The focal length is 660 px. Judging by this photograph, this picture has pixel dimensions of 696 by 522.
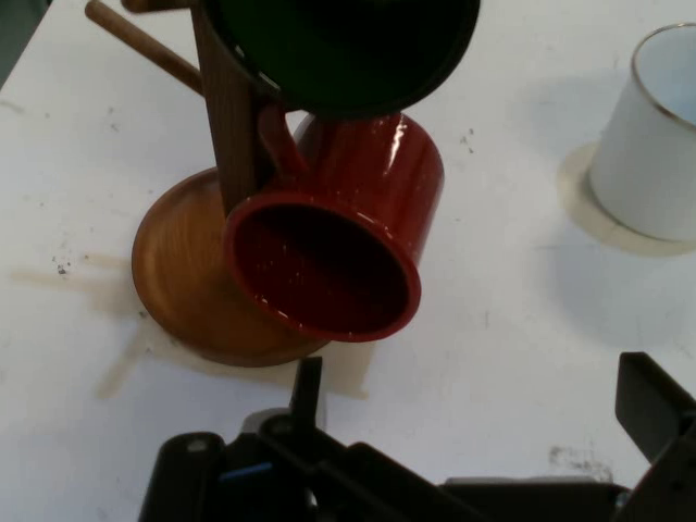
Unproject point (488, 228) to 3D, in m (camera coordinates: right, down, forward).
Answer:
(0.094, -0.021, 0.441)

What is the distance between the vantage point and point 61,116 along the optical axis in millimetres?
490

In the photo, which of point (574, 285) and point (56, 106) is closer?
point (574, 285)

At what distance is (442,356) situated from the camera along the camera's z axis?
383mm

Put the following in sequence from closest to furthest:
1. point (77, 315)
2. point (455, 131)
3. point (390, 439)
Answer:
1. point (390, 439)
2. point (77, 315)
3. point (455, 131)

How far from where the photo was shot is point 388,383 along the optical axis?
37.2 cm

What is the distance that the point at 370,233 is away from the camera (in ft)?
0.924

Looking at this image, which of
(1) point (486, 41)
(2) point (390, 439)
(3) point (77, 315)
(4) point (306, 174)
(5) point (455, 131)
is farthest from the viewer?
(1) point (486, 41)

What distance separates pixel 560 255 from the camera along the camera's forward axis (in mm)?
430

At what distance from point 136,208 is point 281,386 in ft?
0.543

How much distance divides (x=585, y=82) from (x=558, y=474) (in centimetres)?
32.7

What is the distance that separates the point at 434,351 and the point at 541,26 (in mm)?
340

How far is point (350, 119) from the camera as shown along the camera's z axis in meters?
0.237

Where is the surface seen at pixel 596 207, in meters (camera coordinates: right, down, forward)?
(0.170, -0.037, 0.455)

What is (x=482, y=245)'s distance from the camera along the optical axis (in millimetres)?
433

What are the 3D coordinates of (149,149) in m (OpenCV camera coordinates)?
(-0.142, -0.080, 0.473)

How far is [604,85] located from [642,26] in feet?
0.310

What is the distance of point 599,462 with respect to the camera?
1.144 ft

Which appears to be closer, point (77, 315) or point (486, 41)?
point (77, 315)

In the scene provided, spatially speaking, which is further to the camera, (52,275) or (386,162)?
(52,275)

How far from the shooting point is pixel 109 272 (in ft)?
1.348

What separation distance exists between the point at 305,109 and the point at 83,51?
372mm

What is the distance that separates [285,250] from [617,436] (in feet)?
0.675
